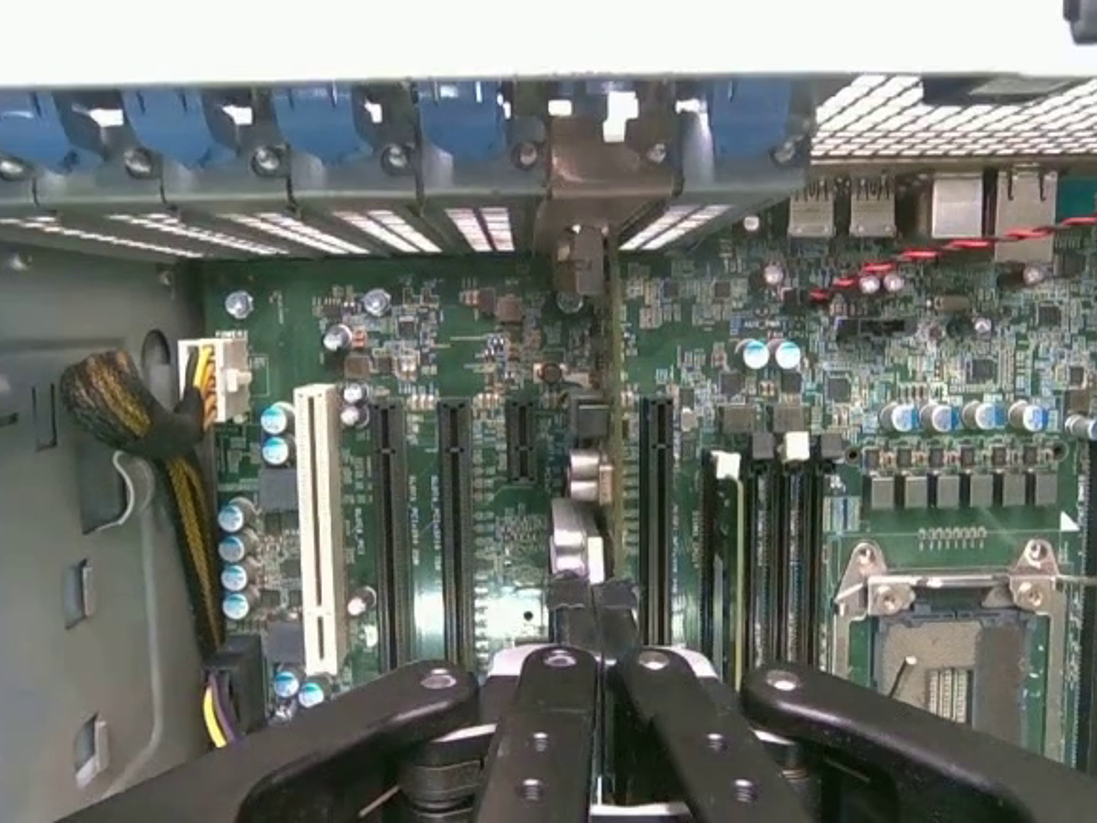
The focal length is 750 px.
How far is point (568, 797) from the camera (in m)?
0.075
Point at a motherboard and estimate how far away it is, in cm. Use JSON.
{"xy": [823, 443], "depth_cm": 21.6}
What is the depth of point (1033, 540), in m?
0.237
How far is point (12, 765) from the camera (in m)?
0.151
